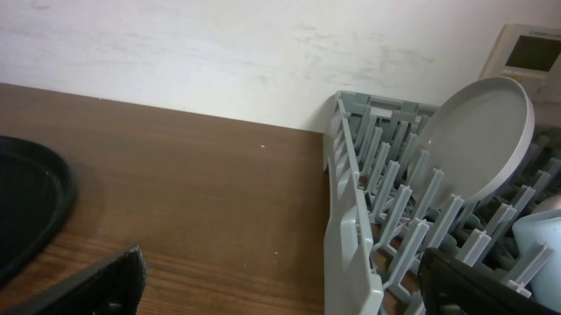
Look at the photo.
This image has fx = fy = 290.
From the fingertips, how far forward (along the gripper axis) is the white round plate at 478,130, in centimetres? Approx. 28 cm
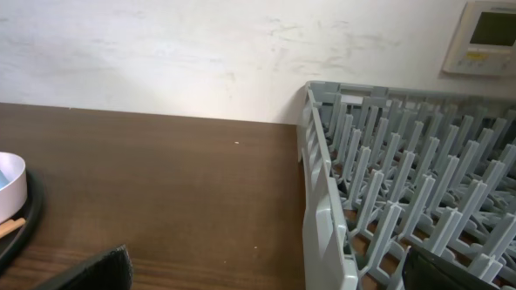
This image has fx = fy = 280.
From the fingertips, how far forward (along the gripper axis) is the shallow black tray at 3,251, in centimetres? Approx. 14 cm
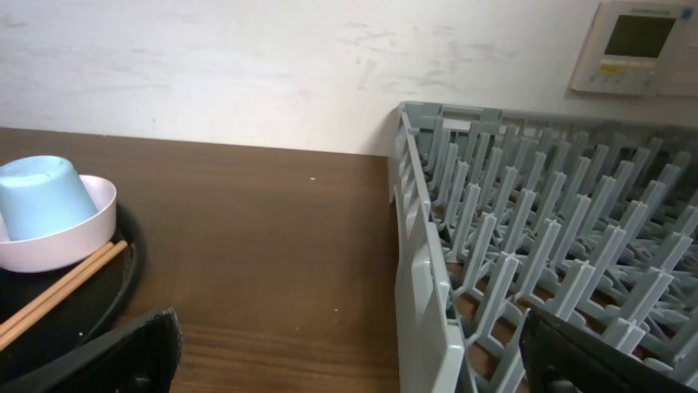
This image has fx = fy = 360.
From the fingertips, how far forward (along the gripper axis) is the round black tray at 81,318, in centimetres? Approx. 15 cm
